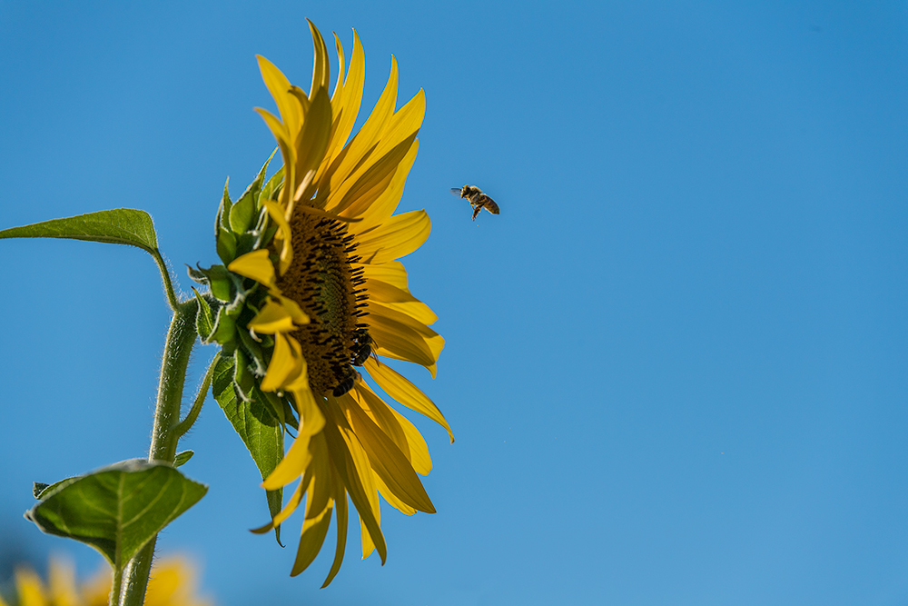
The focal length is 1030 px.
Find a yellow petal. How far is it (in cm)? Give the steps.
Position in the image: (355, 478)
Edges: (330, 398), (384, 560)
Span in the image = sqrt((384 - 330)^2 + (560 - 398)^2) = 171 px
Real span ≈ 5.1 cm
Depth = focal length * real span / span in the image = 1030 * 5.1 / 171 = 30.7 cm
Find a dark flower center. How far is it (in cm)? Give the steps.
Position in the image: (327, 301)
Edges: (316, 217), (340, 393)
Span in the image = sqrt((340 - 316)^2 + (393 - 217)^2) = 178 px
Real span ≈ 5.5 cm
Depth = focal length * real span / span in the image = 1030 * 5.5 / 178 = 31.8 cm
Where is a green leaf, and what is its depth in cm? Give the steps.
Position in the image: (251, 429)
Edges: (221, 358), (279, 541)
Span in the image = sqrt((279 - 221)^2 + (541 - 358)^2) = 192 px
Real span ≈ 5.3 cm
Depth = focal length * real span / span in the image = 1030 * 5.3 / 192 = 28.4 cm
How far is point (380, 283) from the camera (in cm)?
34.0
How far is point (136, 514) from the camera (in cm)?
23.4
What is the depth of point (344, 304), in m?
0.331
